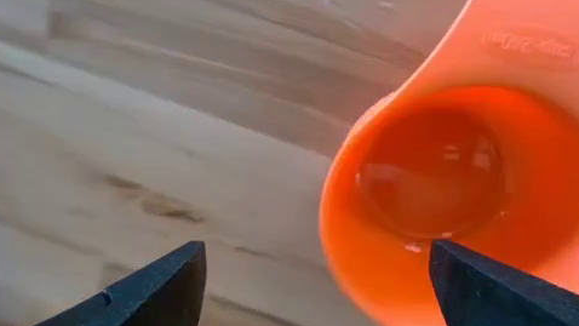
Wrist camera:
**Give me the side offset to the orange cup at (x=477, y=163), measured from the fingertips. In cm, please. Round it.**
The TCP must translate sideways to align with the orange cup at (x=477, y=163), by 7 centimeters right.

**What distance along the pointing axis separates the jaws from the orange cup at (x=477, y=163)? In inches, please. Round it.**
The approach depth from the fingertips to the orange cup at (x=477, y=163) is about 2 inches.

